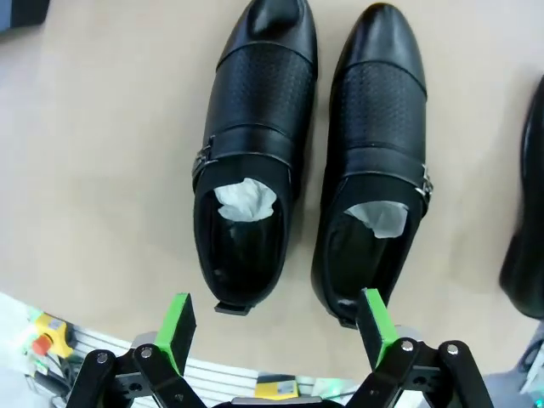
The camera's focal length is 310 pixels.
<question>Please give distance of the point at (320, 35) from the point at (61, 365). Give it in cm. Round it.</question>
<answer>81 cm</answer>
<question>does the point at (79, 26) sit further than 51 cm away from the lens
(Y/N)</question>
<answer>N</answer>
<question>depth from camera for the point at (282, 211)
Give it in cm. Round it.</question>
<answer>20 cm</answer>
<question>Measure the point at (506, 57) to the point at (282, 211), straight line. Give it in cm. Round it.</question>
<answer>30 cm</answer>
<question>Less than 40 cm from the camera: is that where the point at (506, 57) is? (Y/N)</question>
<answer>Y</answer>
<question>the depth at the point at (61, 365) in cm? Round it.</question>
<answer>54 cm</answer>
